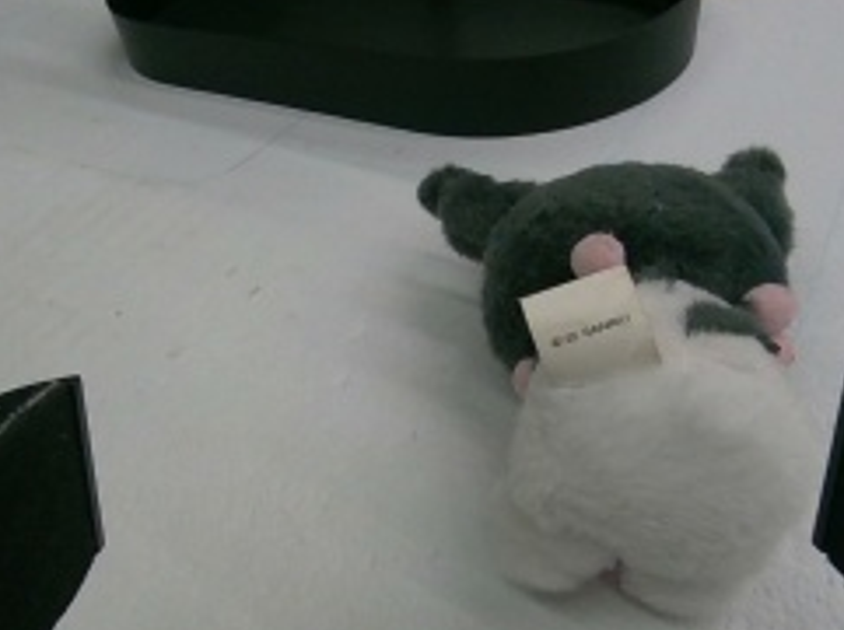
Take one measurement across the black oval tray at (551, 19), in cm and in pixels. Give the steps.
Physical size ≈ 24.9 cm
Edge pixels: (127, 45), (691, 45)
Apparent size = 691 − 127 = 564 px
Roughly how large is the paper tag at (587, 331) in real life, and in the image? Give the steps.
Physical size ≈ 1.7 cm
Edge pixels: (536, 348), (642, 313)
Apparent size = √((642 − 536)² + (348 − 313)²) = 112 px
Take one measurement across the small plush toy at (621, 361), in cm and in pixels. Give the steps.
Physical size ≈ 8.7 cm
Edge pixels: (602, 170), (647, 602)
Apparent size = √((647 − 602)² + (602 − 170)²) = 434 px
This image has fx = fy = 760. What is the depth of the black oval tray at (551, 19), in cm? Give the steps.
Distance from the camera = focal length × physical size / apparent size = 760 × 24.9 / 564 = 33.6 cm
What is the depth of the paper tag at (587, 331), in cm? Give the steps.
Distance from the camera = focal length × physical size / apparent size = 760 × 1.7 / 112 = 11.5 cm
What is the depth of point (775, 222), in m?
0.178
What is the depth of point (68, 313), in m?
0.243
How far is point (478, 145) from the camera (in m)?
0.281
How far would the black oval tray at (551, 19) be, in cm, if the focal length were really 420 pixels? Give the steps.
Distance from the camera = focal length × physical size / apparent size = 420 × 24.9 / 564 = 18.5 cm
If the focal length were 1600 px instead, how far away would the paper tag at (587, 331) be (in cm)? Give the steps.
Distance from the camera = focal length × physical size / apparent size = 1600 × 1.7 / 112 = 24.3 cm
